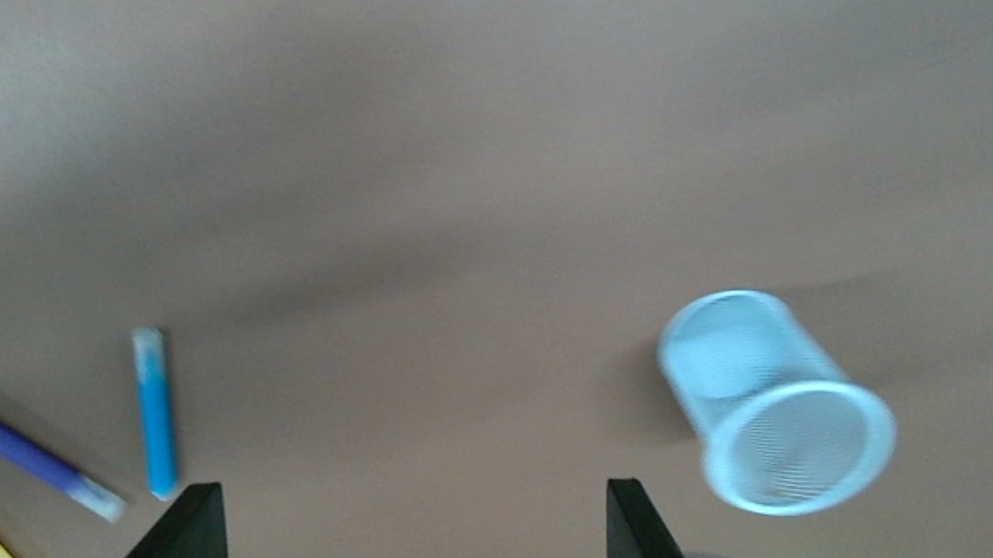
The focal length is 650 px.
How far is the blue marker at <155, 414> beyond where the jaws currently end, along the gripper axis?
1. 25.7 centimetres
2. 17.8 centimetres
1.
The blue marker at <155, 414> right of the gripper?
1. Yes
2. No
2.
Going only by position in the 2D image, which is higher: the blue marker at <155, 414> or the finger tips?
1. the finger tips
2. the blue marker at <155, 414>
2.
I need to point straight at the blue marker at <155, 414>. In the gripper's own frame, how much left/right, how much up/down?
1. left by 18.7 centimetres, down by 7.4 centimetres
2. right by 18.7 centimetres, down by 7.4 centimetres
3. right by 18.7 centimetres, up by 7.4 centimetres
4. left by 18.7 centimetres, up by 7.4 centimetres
1.
